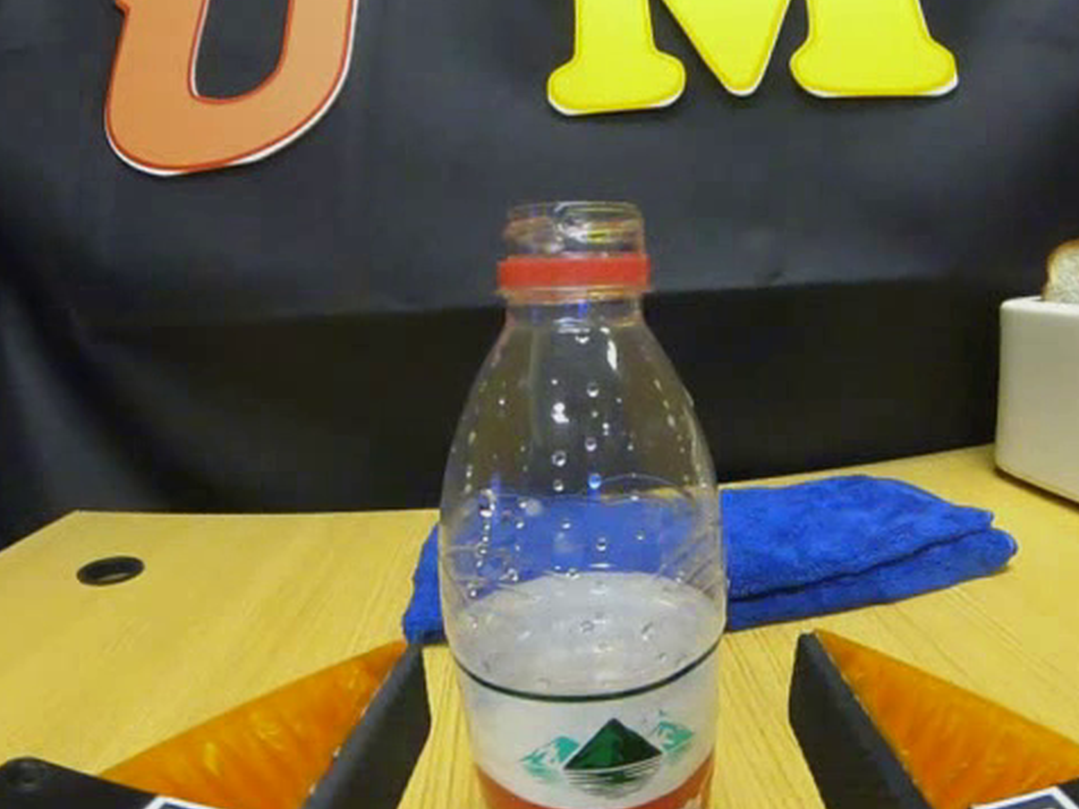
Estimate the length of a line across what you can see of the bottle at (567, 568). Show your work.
Physical size ≈ 5.0 cm
Edges: (438, 568), (724, 568)
Apparent size = 724 − 438 = 286 px
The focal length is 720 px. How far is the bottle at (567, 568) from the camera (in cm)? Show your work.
Depth = focal length × physical size ÷ apparent size = 720 × 5.0 ÷ 286 = 12.6 cm
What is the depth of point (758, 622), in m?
0.315
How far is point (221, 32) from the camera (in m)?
0.497
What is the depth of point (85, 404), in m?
0.526
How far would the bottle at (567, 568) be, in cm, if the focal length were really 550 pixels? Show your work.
Depth = focal length × physical size ÷ apparent size = 550 × 5.0 ÷ 286 = 9.6 cm
